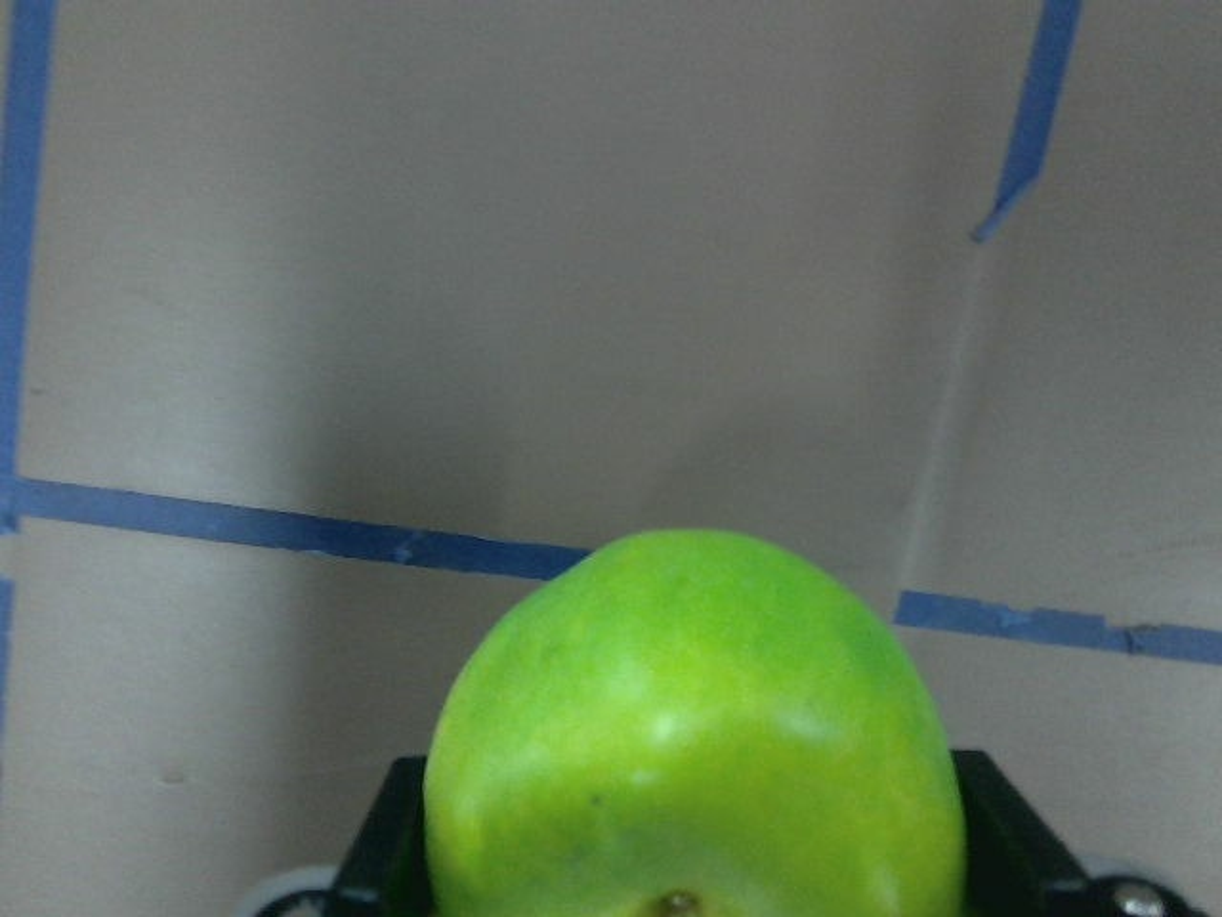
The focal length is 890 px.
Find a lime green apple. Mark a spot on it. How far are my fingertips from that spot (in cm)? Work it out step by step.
Where the fingertips would meet: at (684, 779), depth ≈ 16.0 cm
Lime green apple: at (690, 730), depth ≈ 11.8 cm
Forward = object depth - fingertip depth = 11.8 - 16.0 = -4.2 cm
Right of the fingertips ≈ -0.3 cm
Down from the fingertips ≈ -2.2 cm
Straight-line distance = sqrt(forward^2 + right^2 + down^2) = sqrt((-4.2)^2 + (-0.3)^2 + (-2.2)^2) = 4.8 cm
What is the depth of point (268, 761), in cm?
24.0
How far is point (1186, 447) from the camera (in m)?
0.238
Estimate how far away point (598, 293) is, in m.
0.224
